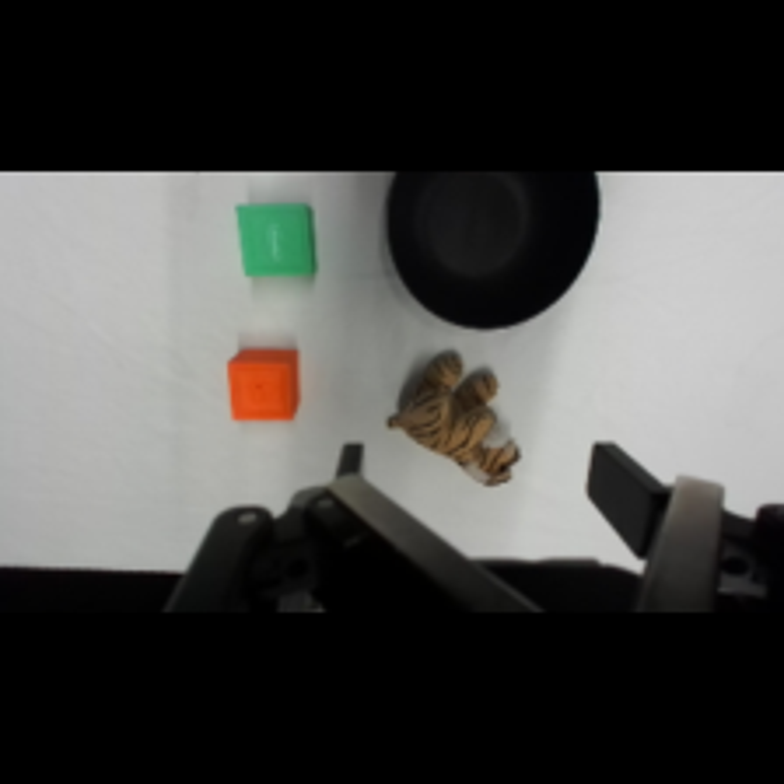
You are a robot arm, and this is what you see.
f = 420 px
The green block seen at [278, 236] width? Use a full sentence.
Side to side, the width of the green block seen at [278, 236] is about 5 cm.

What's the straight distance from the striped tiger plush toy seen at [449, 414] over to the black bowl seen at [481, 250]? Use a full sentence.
In the real scene, the striped tiger plush toy seen at [449, 414] and the black bowl seen at [481, 250] are separated by 16 cm, point to point.

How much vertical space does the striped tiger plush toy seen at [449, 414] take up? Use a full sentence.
The striped tiger plush toy seen at [449, 414] stands 7 cm high.

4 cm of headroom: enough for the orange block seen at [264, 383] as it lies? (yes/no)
No

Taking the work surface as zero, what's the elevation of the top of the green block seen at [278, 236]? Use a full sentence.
Measured up from the work surface, the highest point of the green block seen at [278, 236] is at 6 cm.

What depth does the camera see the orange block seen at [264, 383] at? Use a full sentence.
The orange block seen at [264, 383] appears at a camera distance of 38 cm.

